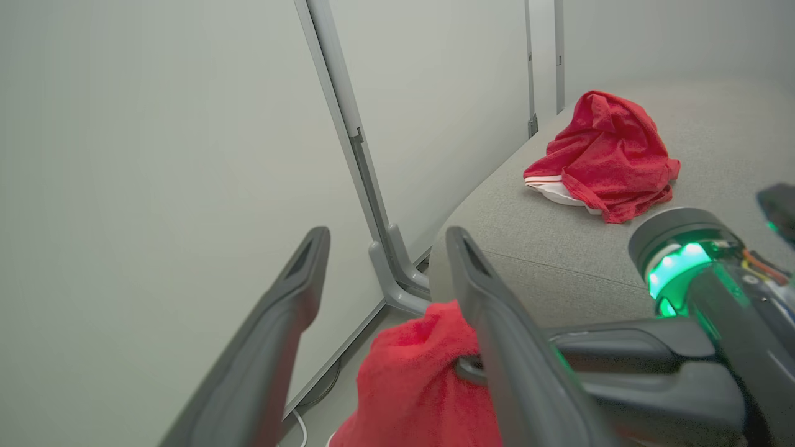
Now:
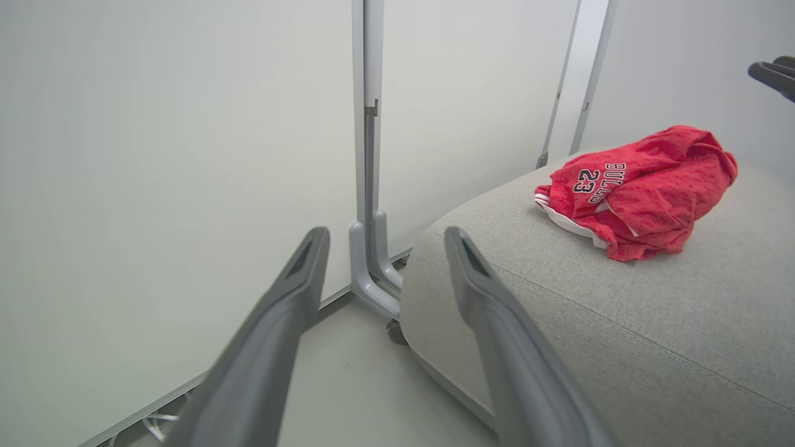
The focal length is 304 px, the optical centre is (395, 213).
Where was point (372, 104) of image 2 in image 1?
[356, 133]
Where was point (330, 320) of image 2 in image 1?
[376, 333]
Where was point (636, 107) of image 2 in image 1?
[609, 47]
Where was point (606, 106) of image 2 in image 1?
[579, 54]
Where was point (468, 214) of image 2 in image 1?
[470, 211]
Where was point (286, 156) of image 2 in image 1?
[294, 206]
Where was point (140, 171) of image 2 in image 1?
[177, 262]
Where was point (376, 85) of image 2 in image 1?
[354, 114]
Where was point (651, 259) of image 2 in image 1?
[644, 213]
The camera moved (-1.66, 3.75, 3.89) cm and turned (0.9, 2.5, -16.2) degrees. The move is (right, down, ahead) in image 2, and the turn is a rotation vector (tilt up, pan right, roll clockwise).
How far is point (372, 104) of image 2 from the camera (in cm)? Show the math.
Same point in image 1: (356, 133)
Lens distortion: small
Without the rotation = (356, 133) rotated by (-0.9, -2.5, 16.2) degrees = (366, 128)
Disparity in y = 128 - 104 = 24 px
Pixels from centre = 128 - 213 = -85 px
Depth = (focal length * move down - pixels from centre * move ahead) / disparity = (304 * 3.75 - (-85) * 3.89) / 24 = (1140 - (-330.65)) / 24 = 1470.65 / 24 = 61.3 cm
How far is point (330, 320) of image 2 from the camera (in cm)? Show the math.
Same point in image 1: (376, 333)
Lens distortion: small
Without the rotation = (376, 333) rotated by (-0.9, -2.5, 16.2) degrees = (329, 327)
Disparity in y = 327 - 320 = 7 px, too small to triangulate
Estimated depth ≈ 74.4 cm
